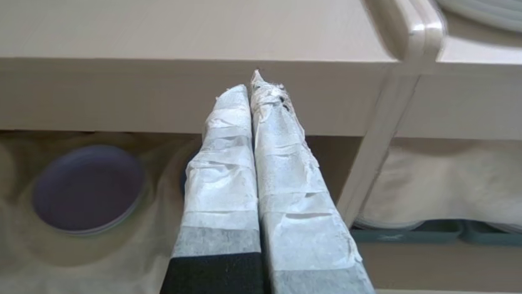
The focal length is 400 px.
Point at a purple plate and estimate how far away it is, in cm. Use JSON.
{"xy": [88, 185], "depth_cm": 73.7}
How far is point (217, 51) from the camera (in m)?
0.338
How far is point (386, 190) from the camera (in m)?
0.626
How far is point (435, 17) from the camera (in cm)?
33.5
